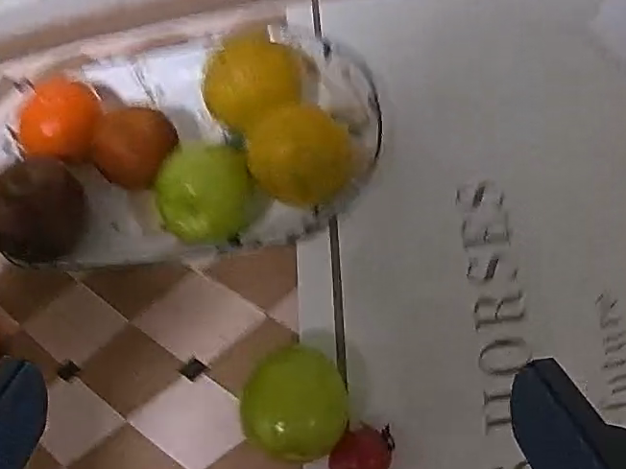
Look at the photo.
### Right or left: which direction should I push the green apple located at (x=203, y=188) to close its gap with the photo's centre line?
Right.

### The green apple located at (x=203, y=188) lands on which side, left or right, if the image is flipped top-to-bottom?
Left.

